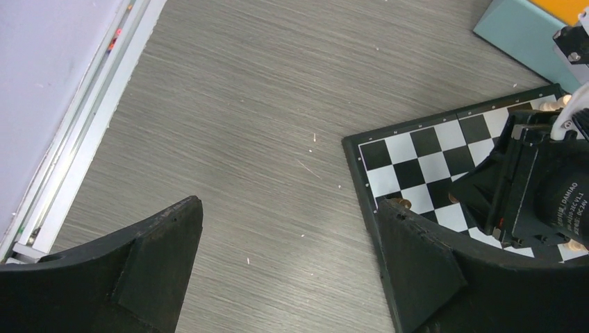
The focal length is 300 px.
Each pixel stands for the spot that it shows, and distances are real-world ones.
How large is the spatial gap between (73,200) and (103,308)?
354 millimetres

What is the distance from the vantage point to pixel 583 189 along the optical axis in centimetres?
17.5

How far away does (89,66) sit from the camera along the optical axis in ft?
1.336

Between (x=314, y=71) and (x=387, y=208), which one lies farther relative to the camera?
(x=314, y=71)

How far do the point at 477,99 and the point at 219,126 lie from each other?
33.0 centimetres

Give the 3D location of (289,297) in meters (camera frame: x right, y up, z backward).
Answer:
(-0.006, -0.148, -0.344)

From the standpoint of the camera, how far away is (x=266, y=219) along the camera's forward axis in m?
0.355

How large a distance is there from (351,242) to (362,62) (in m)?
0.227

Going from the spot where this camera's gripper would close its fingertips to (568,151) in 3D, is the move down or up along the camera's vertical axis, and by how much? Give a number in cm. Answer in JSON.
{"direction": "up", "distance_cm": 2.9}

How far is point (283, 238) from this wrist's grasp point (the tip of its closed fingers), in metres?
0.213

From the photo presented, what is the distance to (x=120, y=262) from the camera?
0.079m

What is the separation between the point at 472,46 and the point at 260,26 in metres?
0.279

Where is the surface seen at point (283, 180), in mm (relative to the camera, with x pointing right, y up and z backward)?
(-13, -14, -362)

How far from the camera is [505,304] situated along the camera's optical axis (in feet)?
0.198

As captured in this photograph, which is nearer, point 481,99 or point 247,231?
point 247,231

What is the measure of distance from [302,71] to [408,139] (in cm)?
15.6

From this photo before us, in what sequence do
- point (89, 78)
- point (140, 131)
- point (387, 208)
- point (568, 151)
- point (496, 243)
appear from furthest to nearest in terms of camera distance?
point (89, 78)
point (140, 131)
point (496, 243)
point (568, 151)
point (387, 208)

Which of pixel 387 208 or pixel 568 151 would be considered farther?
pixel 568 151

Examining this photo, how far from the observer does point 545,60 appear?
1.186ft

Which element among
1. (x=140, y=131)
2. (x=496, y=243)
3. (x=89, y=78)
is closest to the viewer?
(x=496, y=243)

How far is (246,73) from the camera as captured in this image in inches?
14.91

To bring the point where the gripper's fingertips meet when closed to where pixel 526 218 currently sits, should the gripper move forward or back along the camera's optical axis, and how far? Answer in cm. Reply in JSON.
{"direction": "forward", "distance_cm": 5.8}

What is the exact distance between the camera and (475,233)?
0.343 m

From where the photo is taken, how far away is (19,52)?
0.320 m

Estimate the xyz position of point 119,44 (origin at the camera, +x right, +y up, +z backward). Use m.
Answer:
(-0.229, 0.163, -0.391)

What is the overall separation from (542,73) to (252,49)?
1.219 ft

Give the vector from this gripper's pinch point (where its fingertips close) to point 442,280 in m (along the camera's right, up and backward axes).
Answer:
(0.045, -0.014, 0.064)
